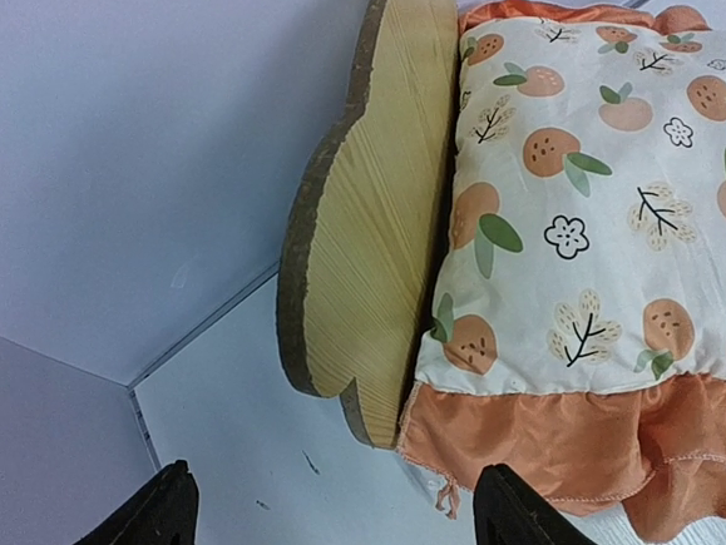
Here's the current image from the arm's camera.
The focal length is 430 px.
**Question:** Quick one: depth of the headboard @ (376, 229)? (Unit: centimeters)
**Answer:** 16.1

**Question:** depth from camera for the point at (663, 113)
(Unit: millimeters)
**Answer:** 203

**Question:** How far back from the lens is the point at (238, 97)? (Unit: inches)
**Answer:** 11.7

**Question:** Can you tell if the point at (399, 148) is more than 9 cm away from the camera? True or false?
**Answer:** True.

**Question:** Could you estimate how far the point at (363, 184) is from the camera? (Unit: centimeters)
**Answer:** 14.6

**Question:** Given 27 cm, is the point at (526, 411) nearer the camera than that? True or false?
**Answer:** True.

